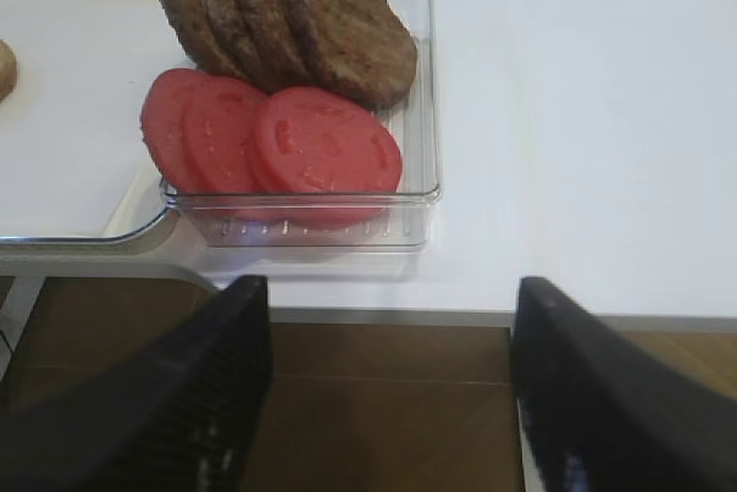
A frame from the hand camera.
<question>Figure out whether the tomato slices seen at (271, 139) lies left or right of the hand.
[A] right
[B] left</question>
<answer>B</answer>
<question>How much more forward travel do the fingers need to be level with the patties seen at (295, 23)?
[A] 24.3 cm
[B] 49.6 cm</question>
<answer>A</answer>
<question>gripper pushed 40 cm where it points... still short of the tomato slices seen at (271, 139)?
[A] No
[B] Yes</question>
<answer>A</answer>
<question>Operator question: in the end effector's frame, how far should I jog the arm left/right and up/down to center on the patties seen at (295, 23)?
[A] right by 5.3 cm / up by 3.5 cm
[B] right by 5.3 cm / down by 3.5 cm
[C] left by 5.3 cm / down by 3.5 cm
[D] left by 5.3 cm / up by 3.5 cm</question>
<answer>D</answer>
